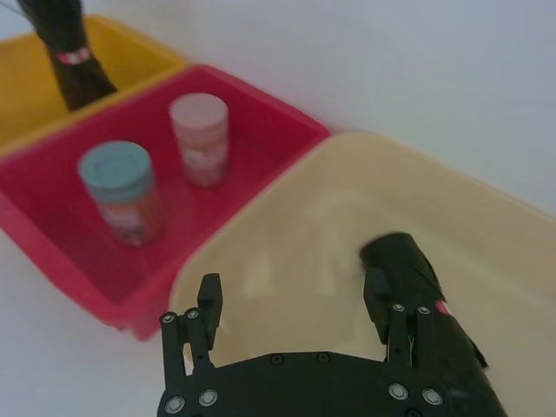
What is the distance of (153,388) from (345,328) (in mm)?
151

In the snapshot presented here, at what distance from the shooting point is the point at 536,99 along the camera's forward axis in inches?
8.65

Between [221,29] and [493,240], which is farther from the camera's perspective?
[221,29]

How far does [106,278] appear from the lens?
11.14 inches

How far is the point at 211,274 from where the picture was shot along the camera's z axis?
169 mm

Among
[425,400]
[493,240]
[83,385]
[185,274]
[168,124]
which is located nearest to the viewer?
[425,400]

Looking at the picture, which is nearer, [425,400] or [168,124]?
[425,400]

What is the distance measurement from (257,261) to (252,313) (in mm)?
43

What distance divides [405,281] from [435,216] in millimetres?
86

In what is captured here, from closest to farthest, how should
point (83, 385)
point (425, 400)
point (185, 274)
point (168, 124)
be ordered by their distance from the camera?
point (425, 400) < point (185, 274) < point (83, 385) < point (168, 124)

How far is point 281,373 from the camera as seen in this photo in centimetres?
10.7

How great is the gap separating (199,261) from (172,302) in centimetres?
3.0

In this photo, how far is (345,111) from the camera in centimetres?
32.4

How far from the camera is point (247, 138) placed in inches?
15.27

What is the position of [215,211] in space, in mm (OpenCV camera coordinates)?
(-62, 3, 335)

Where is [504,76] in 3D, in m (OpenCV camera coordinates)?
(0.149, -0.087, 0.224)

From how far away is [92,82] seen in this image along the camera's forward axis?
348mm

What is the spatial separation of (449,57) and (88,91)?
0.338 metres

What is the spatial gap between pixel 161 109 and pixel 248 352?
0.828ft

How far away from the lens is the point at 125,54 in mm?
414

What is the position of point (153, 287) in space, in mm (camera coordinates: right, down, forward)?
(-78, 49, 210)

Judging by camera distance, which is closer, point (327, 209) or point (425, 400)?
point (425, 400)

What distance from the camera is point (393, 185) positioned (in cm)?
32.8
